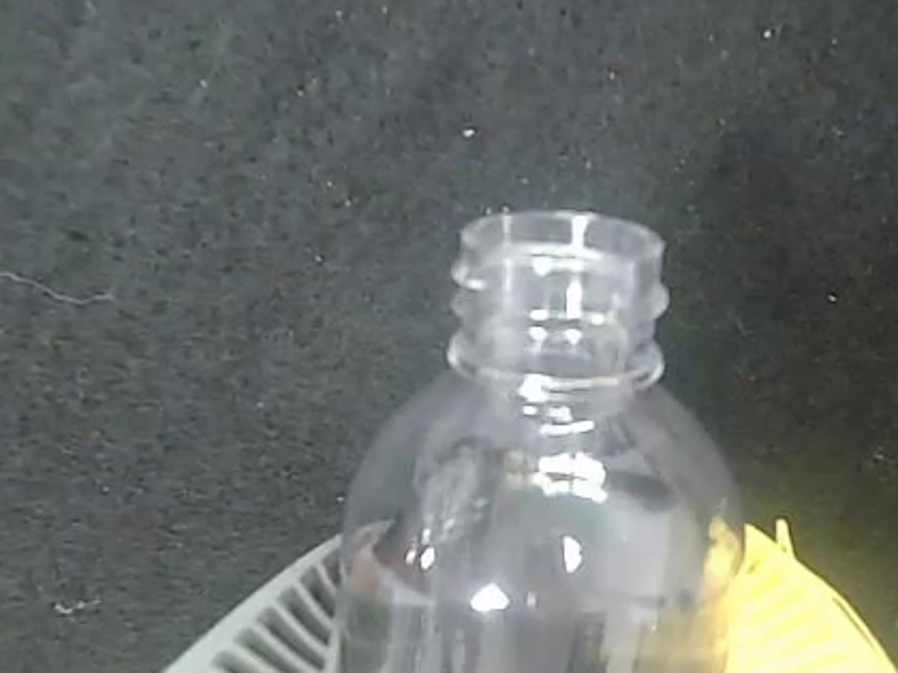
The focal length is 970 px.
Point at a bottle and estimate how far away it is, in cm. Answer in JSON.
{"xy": [542, 550], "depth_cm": 9.4}
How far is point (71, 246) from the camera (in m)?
0.156
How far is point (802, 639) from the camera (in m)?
0.106
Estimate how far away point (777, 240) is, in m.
0.151
